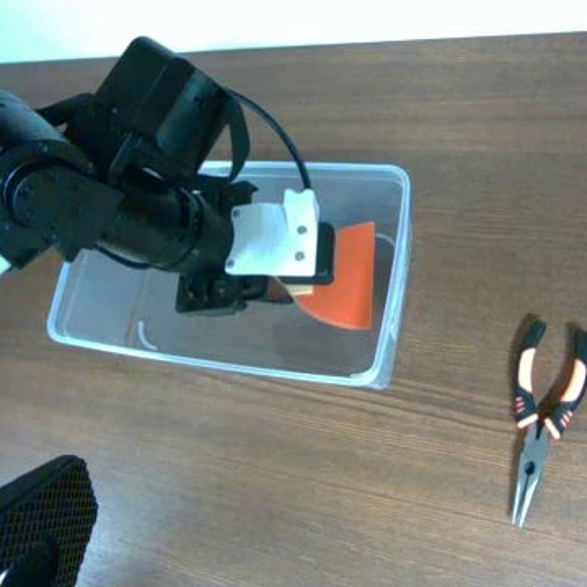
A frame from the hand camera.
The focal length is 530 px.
Input: find the forward offset of the scraper from the fingertips along the approach axis
Round it.
Output: 35 cm
